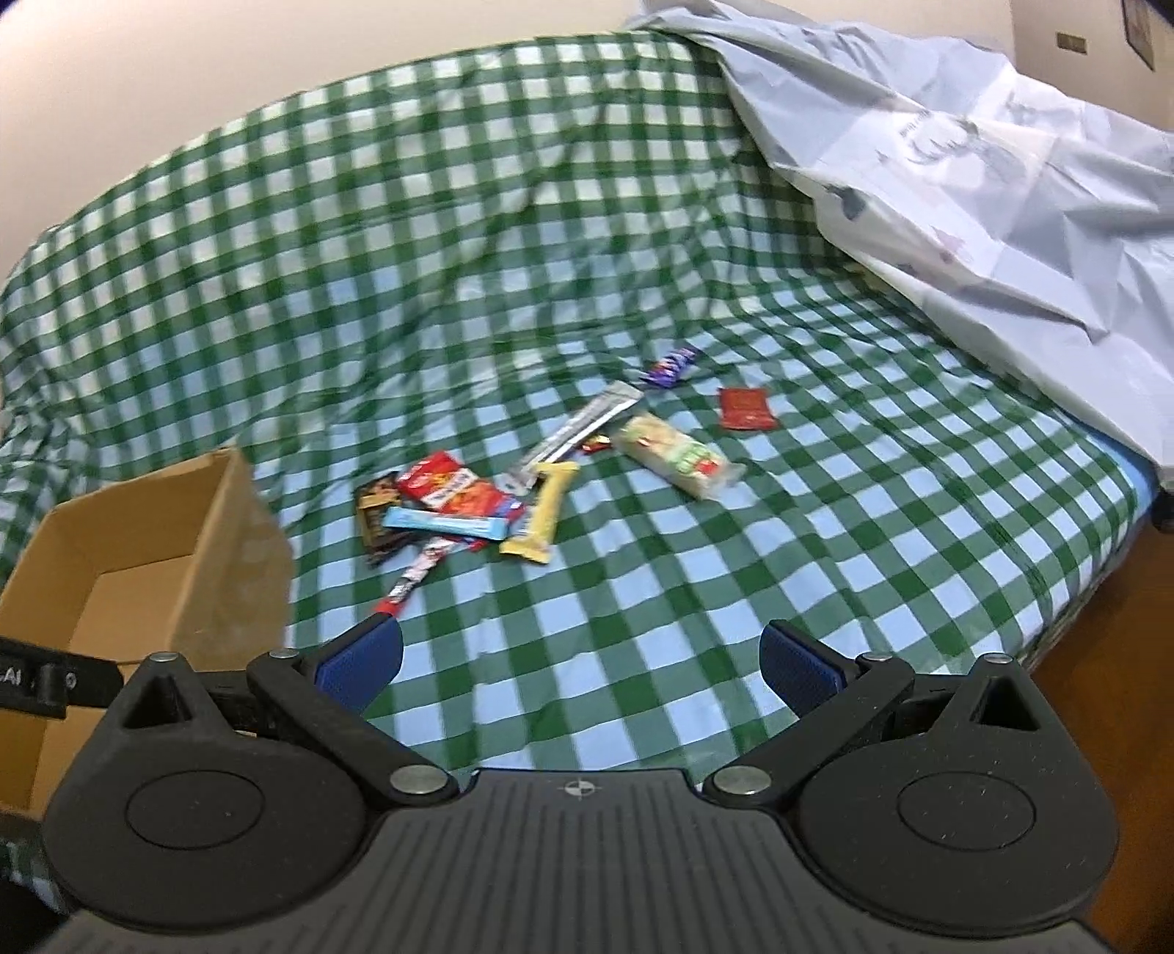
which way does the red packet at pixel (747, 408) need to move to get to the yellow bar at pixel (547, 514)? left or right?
left
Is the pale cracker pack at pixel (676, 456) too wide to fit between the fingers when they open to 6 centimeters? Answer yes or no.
no
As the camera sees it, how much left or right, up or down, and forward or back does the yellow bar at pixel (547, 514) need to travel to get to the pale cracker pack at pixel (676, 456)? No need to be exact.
11 centimeters to the right, 5 centimeters up and 3 centimeters forward
